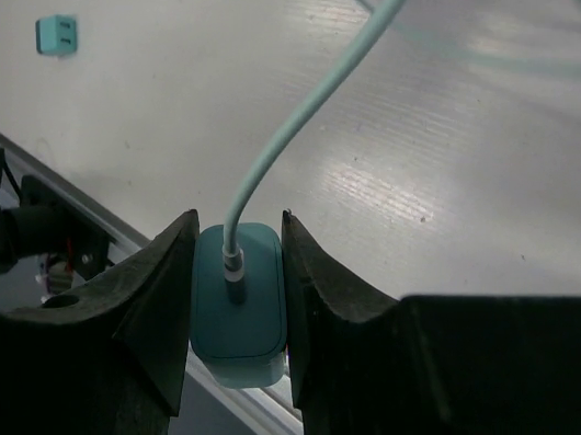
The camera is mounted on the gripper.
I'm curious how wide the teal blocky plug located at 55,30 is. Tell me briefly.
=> About 1.9 inches across.
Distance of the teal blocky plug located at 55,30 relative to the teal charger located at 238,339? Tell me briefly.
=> Best guess: 18.9 inches.
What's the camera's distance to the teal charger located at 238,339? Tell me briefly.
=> 4.7 inches, roughly.
